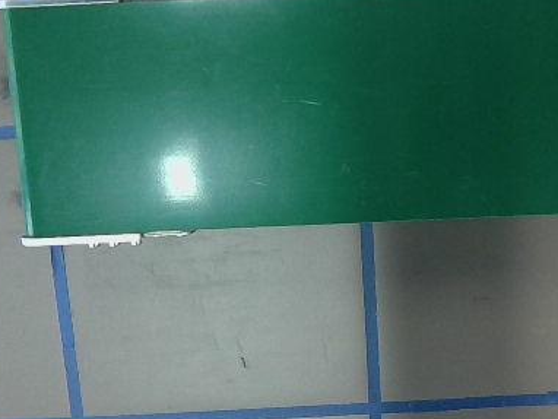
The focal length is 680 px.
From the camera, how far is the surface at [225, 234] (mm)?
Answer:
526 millimeters
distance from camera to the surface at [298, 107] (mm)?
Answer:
438 millimeters
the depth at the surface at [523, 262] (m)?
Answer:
0.509 meters
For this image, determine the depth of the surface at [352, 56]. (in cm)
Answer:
43.0 centimeters
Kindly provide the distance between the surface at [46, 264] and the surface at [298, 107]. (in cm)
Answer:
24.6 centimeters
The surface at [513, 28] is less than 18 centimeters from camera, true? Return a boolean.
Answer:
false
